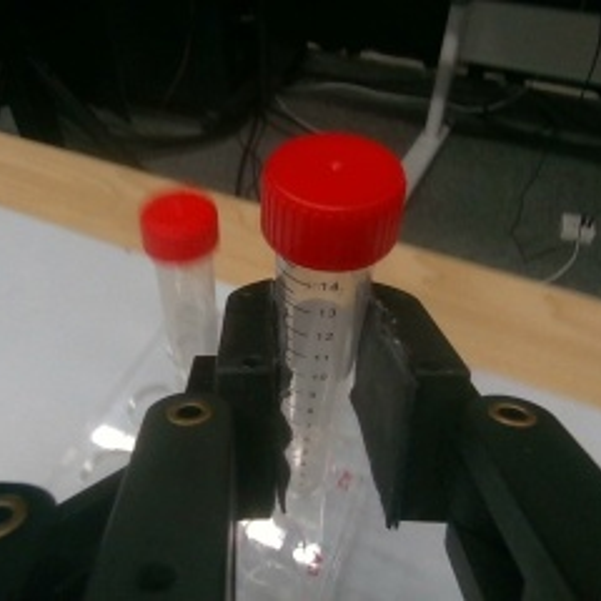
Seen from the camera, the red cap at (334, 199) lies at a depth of 0.062 m.
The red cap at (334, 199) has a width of 0.017 m.
